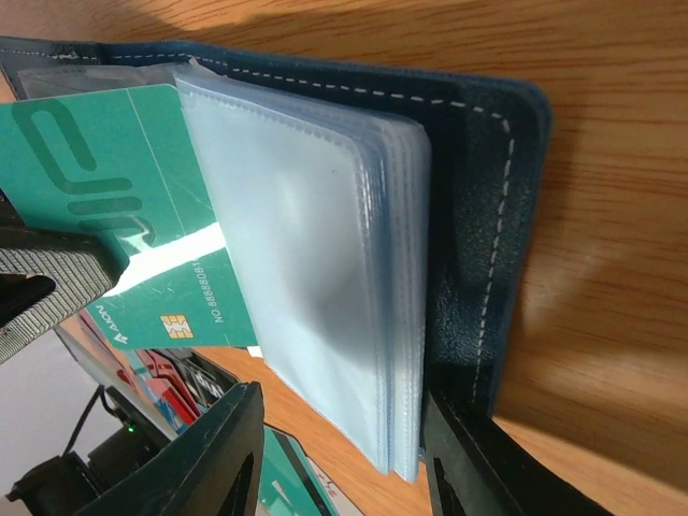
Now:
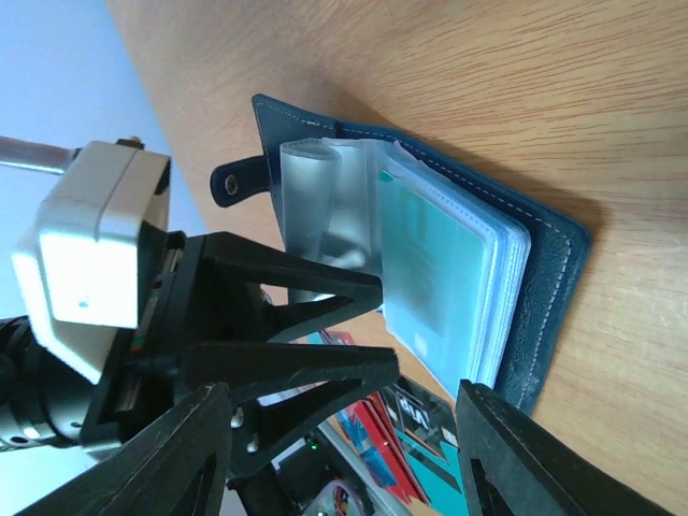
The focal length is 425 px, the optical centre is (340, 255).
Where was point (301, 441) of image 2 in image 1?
[116, 424]
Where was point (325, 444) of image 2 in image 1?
[143, 424]
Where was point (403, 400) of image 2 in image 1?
[198, 375]
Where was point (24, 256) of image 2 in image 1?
out of view
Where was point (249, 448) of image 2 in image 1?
out of view
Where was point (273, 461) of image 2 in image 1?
[79, 454]
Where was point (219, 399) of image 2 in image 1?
on the gripper
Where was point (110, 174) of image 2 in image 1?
out of view
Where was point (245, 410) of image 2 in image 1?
out of view
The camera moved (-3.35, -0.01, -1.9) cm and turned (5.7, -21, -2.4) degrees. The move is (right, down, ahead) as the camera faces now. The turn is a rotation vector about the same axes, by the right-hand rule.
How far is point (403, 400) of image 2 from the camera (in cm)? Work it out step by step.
Match in image 1: (198, 375)
Lens distortion: small
Without the rotation = (198, 375) rotated by (-5.7, 21, 2.4) degrees = (351, 412)
Shift in x = 351 - 403 = -52 px
Pixels from centre = 351 - 340 = 11 px
Depth = (focal length × move right - pixels from centre × move ahead) / shift = (425 × (-3.35) - 11 × (-1.9)) / (-52) = (-1423.75 - (-20.9)) / (-52) = -1402.85 / (-52) = 27.0 cm
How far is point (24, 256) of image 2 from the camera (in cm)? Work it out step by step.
Match in image 1: out of view, so can't triangulate
Estimated depth ≈ 10.2 cm
